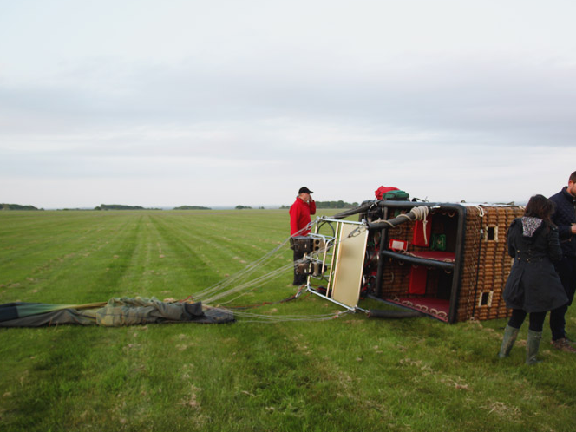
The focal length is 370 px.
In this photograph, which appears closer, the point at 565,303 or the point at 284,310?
the point at 565,303

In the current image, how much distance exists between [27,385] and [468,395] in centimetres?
459

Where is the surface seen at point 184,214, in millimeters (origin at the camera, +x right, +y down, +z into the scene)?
(-20666, -176, 74300)

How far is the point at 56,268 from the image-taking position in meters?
11.5

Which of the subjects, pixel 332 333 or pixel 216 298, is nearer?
pixel 332 333

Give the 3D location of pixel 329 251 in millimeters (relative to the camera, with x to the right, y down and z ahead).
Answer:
(1015, 872, 8996)

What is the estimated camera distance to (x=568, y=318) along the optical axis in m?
6.09

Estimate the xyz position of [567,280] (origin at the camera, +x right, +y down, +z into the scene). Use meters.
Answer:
(3.84, 0.89, 4.92)

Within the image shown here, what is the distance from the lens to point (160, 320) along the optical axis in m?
5.97

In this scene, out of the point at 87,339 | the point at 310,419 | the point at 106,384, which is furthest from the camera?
the point at 87,339

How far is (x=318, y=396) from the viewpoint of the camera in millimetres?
3694

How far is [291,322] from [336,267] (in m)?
1.57

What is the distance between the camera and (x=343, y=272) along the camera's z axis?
7112 millimetres

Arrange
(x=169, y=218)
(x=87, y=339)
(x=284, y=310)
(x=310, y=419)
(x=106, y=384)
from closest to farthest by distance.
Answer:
(x=310, y=419) → (x=106, y=384) → (x=87, y=339) → (x=284, y=310) → (x=169, y=218)

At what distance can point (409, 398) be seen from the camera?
3.61 m

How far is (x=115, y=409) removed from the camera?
11.5ft

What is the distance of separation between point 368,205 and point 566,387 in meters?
4.52

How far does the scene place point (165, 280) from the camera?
31.7ft

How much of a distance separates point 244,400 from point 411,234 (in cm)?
510

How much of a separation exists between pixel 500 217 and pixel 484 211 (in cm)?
37

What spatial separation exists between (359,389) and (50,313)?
491cm

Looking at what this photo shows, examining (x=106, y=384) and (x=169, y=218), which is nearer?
(x=106, y=384)

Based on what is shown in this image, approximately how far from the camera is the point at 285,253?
1494 cm
